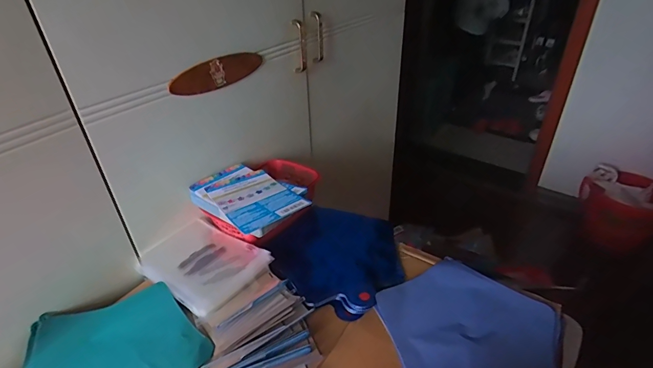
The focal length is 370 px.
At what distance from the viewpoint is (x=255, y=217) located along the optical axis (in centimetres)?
57.3

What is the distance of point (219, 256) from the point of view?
63.4 cm

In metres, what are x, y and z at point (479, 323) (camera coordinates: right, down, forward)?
(0.218, 0.199, 0.533)

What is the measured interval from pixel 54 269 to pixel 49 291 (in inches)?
1.36

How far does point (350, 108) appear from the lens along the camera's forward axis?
1183 mm

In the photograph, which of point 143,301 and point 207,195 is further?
point 207,195

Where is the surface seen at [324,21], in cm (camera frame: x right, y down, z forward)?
(-0.5, -37.1, 85.5)

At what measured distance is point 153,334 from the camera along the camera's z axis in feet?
1.671

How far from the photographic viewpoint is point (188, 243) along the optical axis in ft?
2.235

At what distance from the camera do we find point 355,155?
1308mm

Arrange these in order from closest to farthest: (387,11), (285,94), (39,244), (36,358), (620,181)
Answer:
(36,358) → (39,244) → (285,94) → (387,11) → (620,181)

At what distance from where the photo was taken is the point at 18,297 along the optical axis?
1.805 ft

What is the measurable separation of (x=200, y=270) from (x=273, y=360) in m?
0.202

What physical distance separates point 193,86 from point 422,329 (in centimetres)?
51.0

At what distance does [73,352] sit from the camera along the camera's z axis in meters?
0.501

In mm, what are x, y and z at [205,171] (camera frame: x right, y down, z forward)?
(-229, -24, 708)

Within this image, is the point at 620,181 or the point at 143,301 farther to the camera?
the point at 620,181

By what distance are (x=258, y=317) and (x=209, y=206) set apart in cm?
21.1

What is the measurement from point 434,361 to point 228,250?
367mm

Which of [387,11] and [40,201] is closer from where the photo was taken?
[40,201]

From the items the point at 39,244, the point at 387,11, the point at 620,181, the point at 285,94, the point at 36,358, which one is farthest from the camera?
the point at 620,181

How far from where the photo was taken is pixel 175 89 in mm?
585

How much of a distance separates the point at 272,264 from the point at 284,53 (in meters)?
0.429
